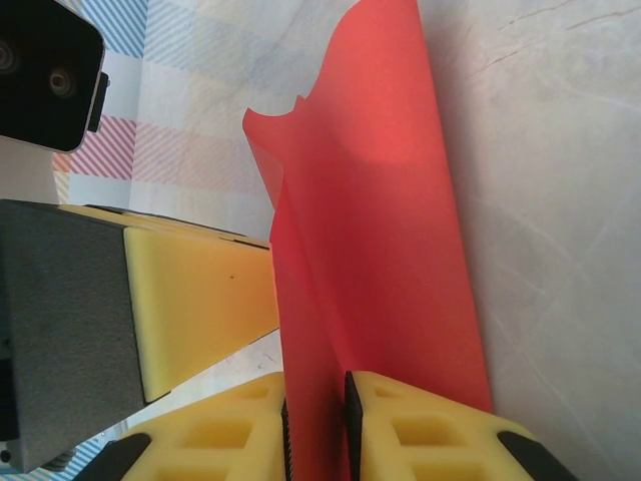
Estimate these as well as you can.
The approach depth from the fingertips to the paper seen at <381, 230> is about 0.7 in.
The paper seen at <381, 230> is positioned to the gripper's right.
